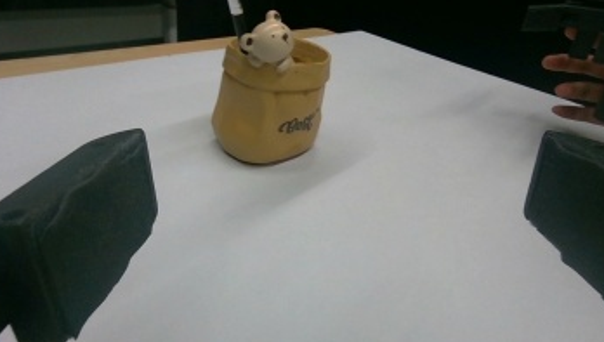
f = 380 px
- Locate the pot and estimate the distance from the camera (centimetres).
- (271, 106), 26 cm
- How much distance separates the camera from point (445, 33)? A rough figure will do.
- Around 101 cm
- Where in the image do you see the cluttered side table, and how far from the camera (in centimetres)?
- I can't find the cluttered side table in this picture.
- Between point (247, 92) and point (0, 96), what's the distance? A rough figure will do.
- Around 22 cm
